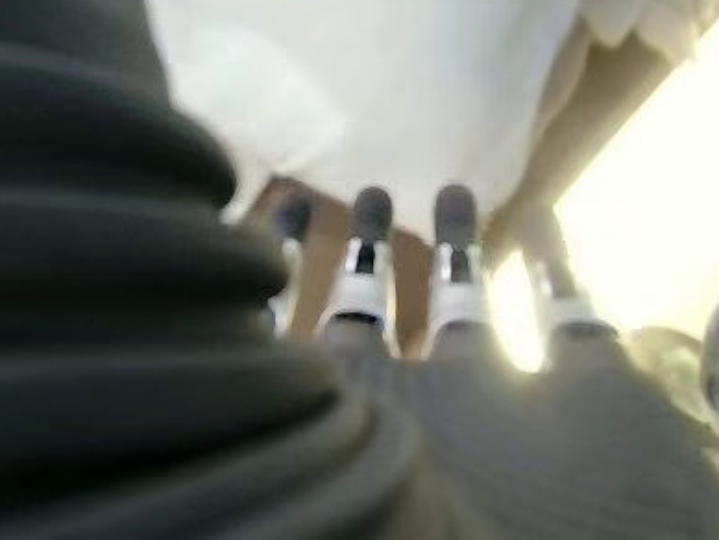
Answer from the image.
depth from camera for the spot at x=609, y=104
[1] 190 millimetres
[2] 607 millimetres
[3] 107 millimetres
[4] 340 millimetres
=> [4] 340 millimetres
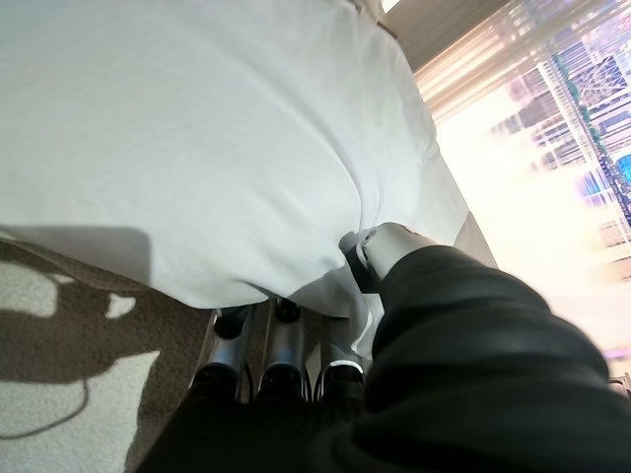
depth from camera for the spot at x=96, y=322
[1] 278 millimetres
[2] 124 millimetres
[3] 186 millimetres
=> [1] 278 millimetres
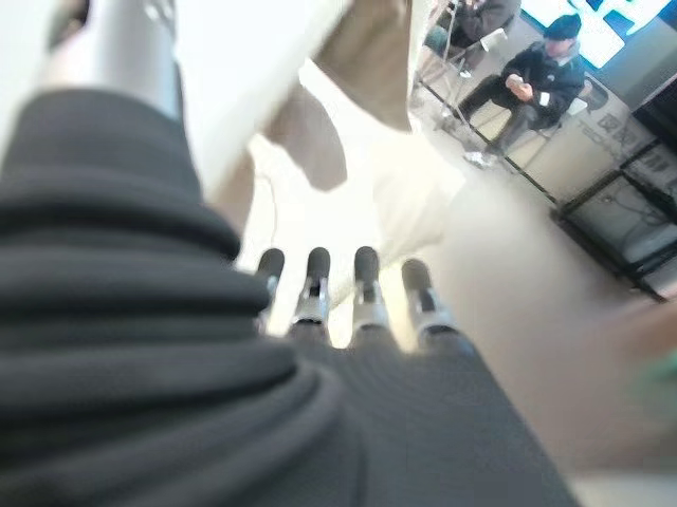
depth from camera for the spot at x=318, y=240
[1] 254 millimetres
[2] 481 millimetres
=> [2] 481 millimetres
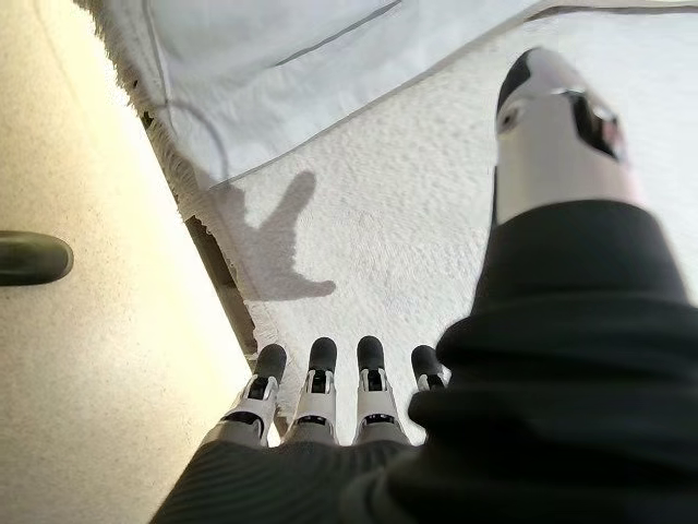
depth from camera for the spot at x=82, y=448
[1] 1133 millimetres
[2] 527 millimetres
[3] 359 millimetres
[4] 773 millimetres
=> [3] 359 millimetres
